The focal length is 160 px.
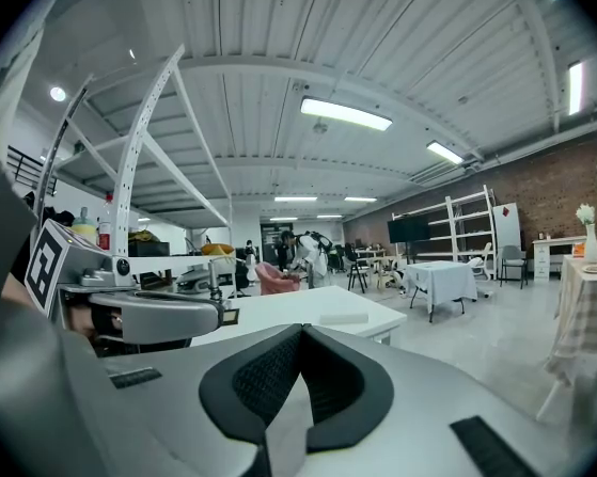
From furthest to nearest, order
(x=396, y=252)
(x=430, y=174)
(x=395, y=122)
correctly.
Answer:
(x=396, y=252) > (x=430, y=174) > (x=395, y=122)

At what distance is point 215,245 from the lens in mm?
1621

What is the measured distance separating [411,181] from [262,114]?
408.1 cm

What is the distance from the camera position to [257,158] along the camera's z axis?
2.87m

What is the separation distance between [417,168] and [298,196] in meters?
3.24

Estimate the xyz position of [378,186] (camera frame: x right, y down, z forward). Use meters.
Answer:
(2.451, -1.625, 4.516)

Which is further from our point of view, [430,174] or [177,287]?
[430,174]

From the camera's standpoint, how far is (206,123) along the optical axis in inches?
72.15

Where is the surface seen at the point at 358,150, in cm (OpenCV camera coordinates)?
(116.7, -173.9, 284.9)

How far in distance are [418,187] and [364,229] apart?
2223mm

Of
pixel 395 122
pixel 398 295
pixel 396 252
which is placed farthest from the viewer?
pixel 396 252

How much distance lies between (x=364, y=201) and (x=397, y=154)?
2.24 meters

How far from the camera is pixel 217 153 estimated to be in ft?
8.43

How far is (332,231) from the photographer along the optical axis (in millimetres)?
5372

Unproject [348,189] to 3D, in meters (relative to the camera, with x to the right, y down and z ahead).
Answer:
(1.524, -1.509, 4.683)

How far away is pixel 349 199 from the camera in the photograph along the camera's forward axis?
15.401 feet

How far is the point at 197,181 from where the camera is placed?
1.55 m

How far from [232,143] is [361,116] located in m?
2.03

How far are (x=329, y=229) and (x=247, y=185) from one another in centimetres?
294.7

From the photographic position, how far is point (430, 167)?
3194 mm

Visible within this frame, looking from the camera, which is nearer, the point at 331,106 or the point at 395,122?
the point at 331,106

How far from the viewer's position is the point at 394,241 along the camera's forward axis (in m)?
4.24

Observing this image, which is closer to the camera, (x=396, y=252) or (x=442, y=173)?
(x=442, y=173)
